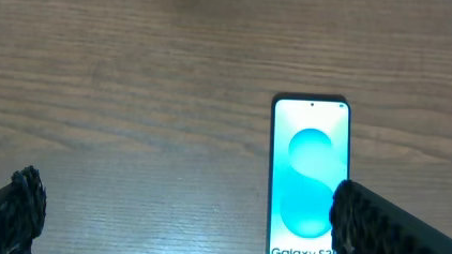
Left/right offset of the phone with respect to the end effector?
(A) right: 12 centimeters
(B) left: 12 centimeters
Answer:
A
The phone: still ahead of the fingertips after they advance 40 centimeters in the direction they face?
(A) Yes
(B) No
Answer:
B
